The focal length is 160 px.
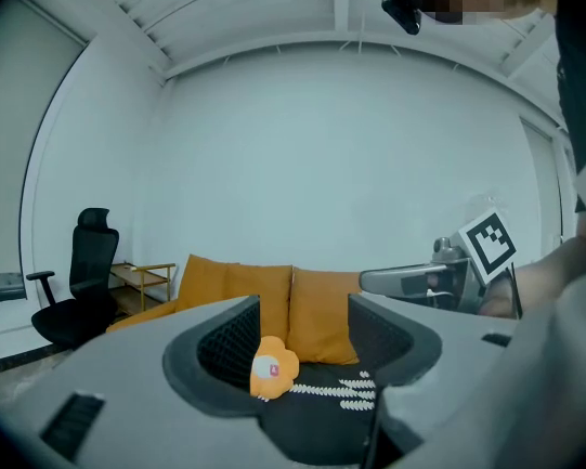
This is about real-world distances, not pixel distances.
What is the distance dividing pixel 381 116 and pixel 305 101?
0.554 metres

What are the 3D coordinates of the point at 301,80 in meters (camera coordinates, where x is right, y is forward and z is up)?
(0.050, 0.955, 1.191)

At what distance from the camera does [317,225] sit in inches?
37.56

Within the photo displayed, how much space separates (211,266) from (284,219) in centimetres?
55.6

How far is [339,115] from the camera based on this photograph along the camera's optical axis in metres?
0.914

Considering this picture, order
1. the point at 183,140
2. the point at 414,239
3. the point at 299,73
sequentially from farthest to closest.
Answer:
the point at 183,140 > the point at 299,73 > the point at 414,239

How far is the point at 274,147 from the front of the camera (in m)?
1.001

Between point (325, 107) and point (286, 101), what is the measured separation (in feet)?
0.986

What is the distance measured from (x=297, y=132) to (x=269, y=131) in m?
0.204

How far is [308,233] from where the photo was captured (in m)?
0.965

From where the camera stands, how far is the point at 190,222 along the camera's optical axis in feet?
3.680

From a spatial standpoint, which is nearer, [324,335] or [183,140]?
[324,335]

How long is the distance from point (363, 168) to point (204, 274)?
1.197 metres

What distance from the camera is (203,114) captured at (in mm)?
1116

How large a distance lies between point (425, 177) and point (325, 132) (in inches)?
28.34

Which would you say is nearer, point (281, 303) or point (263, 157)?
point (281, 303)

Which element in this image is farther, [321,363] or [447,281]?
[321,363]

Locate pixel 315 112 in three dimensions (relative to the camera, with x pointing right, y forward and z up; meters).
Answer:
(0.149, 0.944, 0.846)

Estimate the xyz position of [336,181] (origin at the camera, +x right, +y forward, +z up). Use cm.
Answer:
(26.1, 93.1, 32.0)

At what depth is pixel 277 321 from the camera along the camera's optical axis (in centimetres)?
82.2

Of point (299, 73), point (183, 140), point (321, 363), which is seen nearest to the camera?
point (321, 363)

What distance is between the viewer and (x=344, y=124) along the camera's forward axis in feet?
2.987

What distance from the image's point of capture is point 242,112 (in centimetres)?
104.7
